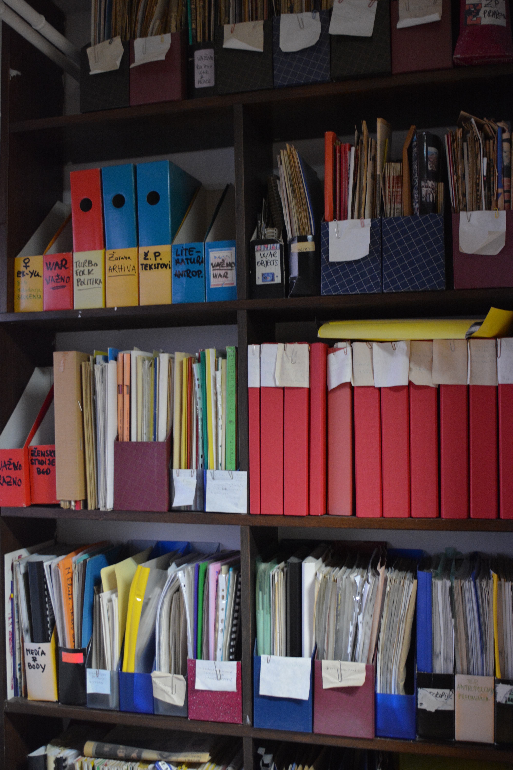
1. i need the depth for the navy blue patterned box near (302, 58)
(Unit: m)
1.626
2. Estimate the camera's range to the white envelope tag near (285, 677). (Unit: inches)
62.8
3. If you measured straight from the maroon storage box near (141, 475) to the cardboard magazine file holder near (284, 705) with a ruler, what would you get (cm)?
53.3
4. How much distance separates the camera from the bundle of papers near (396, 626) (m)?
1.588
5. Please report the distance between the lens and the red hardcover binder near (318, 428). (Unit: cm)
161.9
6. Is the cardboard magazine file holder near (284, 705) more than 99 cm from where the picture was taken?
yes
